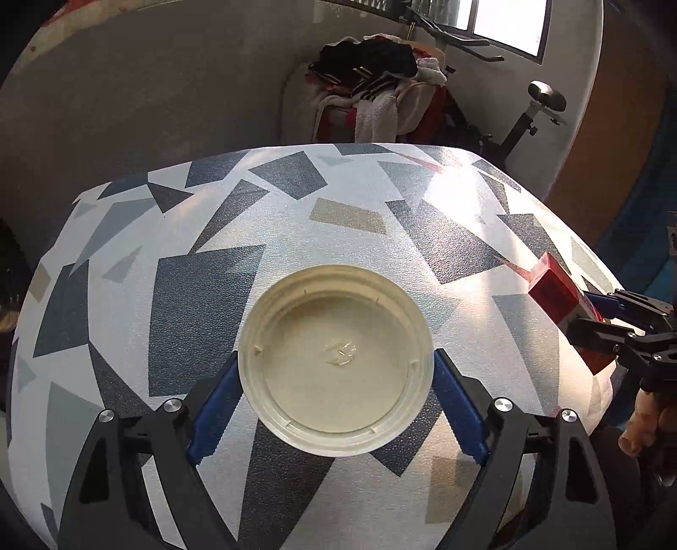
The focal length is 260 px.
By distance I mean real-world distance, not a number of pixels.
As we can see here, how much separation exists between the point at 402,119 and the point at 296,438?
0.992m

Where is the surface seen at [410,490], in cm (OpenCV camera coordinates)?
(4.7, 13.3, 12.1)

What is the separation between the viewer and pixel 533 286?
5.03 inches

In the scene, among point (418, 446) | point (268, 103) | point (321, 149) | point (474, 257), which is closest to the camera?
point (418, 446)

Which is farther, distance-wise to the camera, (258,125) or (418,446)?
(258,125)

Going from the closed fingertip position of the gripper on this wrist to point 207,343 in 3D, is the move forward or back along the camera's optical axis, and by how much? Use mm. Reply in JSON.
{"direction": "forward", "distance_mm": 46}

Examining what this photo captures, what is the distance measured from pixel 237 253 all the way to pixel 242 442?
0.562ft

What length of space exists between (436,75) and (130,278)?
3.711ft

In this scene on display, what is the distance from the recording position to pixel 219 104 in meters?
0.793

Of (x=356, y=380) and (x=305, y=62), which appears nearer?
(x=356, y=380)

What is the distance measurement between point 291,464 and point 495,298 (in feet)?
0.767

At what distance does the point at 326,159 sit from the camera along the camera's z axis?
39.4cm

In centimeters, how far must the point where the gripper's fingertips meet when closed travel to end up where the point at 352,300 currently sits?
2.7

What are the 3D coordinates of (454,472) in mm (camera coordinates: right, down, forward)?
(80, 129, 127)

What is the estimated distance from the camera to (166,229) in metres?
0.258

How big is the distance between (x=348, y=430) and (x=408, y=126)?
104.0cm

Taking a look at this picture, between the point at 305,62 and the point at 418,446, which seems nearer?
the point at 418,446

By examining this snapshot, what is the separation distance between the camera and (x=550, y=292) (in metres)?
0.120

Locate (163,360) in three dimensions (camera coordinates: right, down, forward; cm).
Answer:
(-13.4, 6.1, 16.2)

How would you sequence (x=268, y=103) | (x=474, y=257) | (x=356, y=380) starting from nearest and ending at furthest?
1. (x=356, y=380)
2. (x=474, y=257)
3. (x=268, y=103)

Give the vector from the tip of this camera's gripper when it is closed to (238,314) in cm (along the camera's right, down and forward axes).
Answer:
(-7.8, -0.8, 6.7)

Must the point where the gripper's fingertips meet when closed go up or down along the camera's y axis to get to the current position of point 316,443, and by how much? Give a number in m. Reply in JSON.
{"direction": "down", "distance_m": 0.031}

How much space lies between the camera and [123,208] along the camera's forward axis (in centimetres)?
28.3

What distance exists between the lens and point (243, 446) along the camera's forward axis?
134mm

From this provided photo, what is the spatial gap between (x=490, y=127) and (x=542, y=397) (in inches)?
59.21

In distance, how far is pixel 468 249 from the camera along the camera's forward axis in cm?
27.4

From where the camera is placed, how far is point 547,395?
6.28 inches
